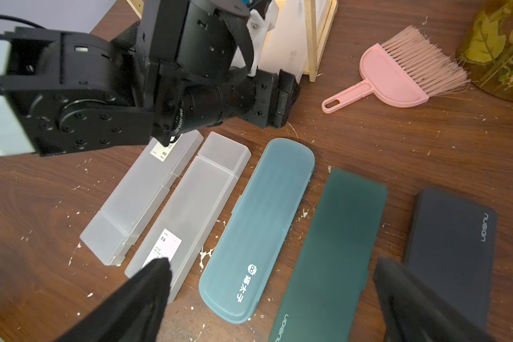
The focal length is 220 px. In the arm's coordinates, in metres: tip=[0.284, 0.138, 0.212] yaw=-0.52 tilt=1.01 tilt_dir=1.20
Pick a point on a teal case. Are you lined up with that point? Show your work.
Teal case: at (239, 267)
Spot straight below the gripper: (301, 279)
Offset right in the image ≈ -0.075 m
Offset up in the image ≈ 0.011 m
Image right, in the arm's axes = (cos(yaw), sin(yaw)) = (cos(-0.52), sin(-0.52)) = (0.868, -0.497)
Image up, in the arm's axes = (-sin(yaw), cos(yaw)) = (0.497, 0.868)
Move = offset right × image right + offset up × image up = -0.075 × (0.868, -0.497) + 0.011 × (0.497, 0.868) = (-0.060, 0.047) m
New position = tip + move = (0.284, 0.138) + (-0.060, 0.047) = (0.224, 0.185) m
Distance to move = √((-0.060)² + 0.047²) = 0.076 m
Lined up (within 0.02 m)? 0.076 ≥ 0.02, so no
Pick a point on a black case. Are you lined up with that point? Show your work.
Black case: at (449, 248)
Spot straight below the gripper: (301, 279)
Offset right in the image ≈ 0.153 m
Offset up in the image ≈ 0.027 m
Image right, in the arm's axes = (cos(yaw), sin(yaw)) = (cos(-0.52), sin(-0.52)) = (0.868, -0.497)
Image up, in the arm's axes = (-sin(yaw), cos(yaw)) = (0.497, 0.868)
Move = offset right × image right + offset up × image up = 0.153 × (0.868, -0.497) + 0.027 × (0.497, 0.868) = (0.146, -0.053) m
New position = tip + move = (0.284, 0.138) + (0.146, -0.053) = (0.430, 0.085) m
Distance to move = √(0.146² + (-0.053)²) = 0.155 m
Lined up (within 0.02 m)? 0.155 ≥ 0.02, so no
